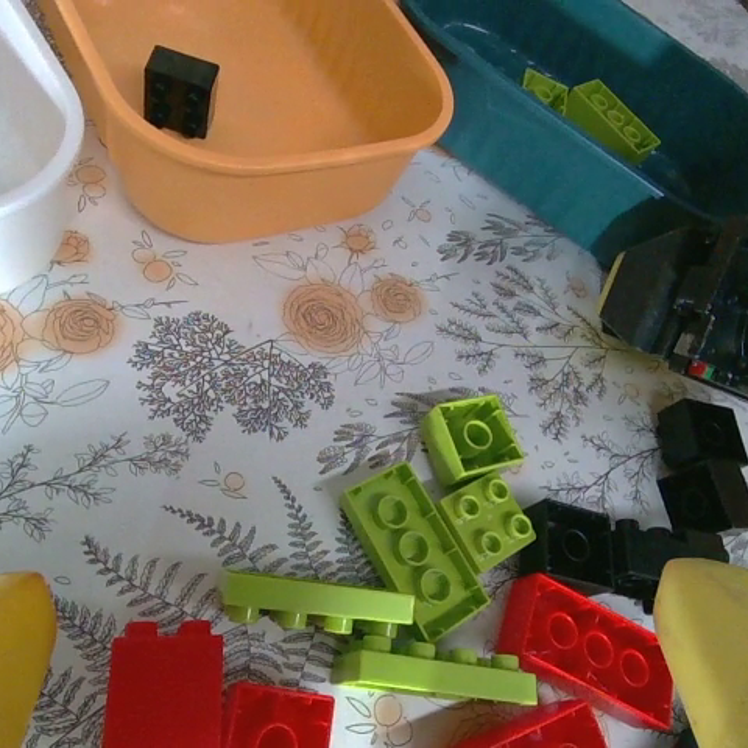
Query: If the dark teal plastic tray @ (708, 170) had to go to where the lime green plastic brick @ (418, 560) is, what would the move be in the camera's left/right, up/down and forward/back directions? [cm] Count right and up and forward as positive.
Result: (-22.1, -21.1, -17.7)
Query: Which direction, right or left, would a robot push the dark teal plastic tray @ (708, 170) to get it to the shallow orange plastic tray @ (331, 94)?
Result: left
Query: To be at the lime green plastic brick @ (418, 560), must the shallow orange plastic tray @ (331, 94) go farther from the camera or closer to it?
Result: closer
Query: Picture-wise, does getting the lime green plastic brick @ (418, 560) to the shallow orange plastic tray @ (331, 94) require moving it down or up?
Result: up
